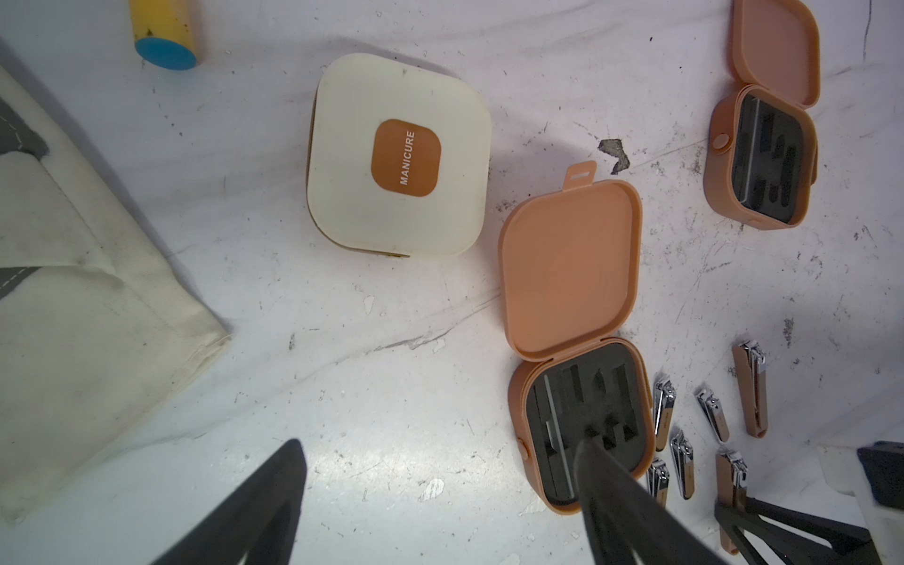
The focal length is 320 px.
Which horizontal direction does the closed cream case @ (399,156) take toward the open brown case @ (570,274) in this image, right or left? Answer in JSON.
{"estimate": "right"}
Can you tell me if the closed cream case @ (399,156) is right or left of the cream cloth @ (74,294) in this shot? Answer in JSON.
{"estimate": "right"}
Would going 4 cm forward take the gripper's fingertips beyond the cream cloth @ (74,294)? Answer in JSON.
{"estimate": false}
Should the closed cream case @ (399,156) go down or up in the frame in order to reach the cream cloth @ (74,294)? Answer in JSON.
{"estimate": "down"}
